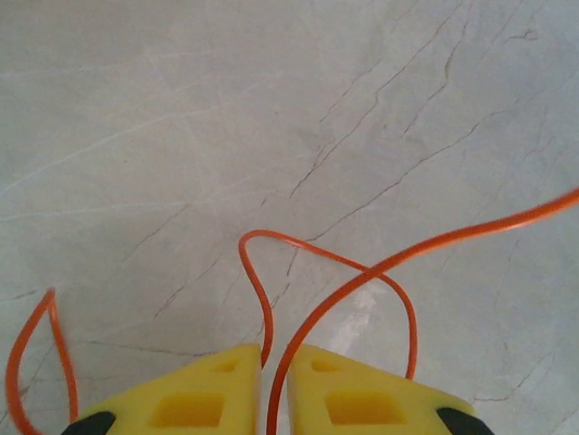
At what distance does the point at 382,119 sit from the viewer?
151 millimetres

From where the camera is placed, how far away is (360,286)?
141 mm

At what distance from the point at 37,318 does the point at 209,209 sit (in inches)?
2.06

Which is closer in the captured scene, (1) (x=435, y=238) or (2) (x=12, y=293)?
(2) (x=12, y=293)

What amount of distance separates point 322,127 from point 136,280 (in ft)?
0.247

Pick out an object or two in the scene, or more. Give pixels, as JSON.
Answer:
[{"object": "orange cable", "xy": [364, 270]}]

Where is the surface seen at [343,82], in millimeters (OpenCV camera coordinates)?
(19, -47, 146)

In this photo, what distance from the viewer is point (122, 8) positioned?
0.119 meters

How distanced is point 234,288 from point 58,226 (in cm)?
5.1

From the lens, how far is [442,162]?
0.160 meters

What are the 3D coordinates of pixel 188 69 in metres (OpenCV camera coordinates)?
(-0.030, -0.045, 0.126)

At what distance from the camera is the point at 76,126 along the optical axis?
4.41 inches

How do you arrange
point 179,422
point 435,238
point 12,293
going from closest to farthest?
1. point 179,422
2. point 12,293
3. point 435,238

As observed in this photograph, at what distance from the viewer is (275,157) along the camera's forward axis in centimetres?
13.4

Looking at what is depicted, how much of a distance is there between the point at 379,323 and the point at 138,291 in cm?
7.7

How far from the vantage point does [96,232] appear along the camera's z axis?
0.112m

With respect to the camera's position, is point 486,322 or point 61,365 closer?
point 61,365

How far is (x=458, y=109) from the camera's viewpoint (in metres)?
0.166
